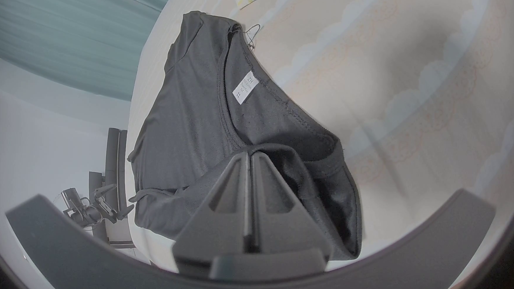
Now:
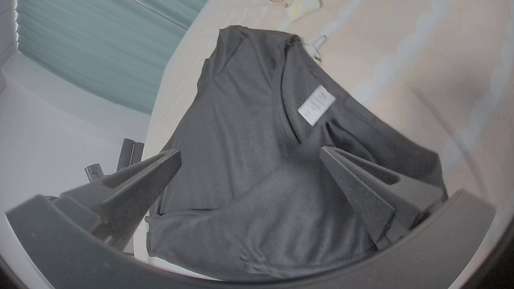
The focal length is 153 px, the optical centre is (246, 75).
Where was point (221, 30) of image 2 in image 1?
[184, 16]
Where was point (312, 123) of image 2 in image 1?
[240, 103]
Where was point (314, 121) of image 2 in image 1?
[241, 102]
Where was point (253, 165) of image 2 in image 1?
[203, 139]
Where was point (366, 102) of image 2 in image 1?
[283, 86]
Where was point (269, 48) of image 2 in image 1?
[218, 35]
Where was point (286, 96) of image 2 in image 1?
[226, 79]
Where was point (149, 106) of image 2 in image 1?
[129, 92]
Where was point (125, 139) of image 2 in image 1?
[110, 129]
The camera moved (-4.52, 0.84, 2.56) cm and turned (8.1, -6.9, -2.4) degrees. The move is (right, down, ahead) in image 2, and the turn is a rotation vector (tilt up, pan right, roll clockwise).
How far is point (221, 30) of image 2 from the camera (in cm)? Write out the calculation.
Match in image 1: (184, 16)
Lens distortion: too large to triangulate
Depth ≈ 36.7 cm
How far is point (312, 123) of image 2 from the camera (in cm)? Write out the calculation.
Match in image 1: (240, 103)
Lens distortion: small
With the camera's turn undone = (240, 103) rotated by (-8.1, 6.9, 2.4) degrees = (257, 126)
Shift in x = 257 - 312 = -55 px
Pixels from centre = 257 - 246 = 11 px
Depth = (focal length · move right - pixels from centre · move ahead) / shift = (153 · (-4.52) - 11 · 2.56) / (-55) = (-691.56 - 28.16) / (-55) = -719.72 / (-55) = 13.1 cm
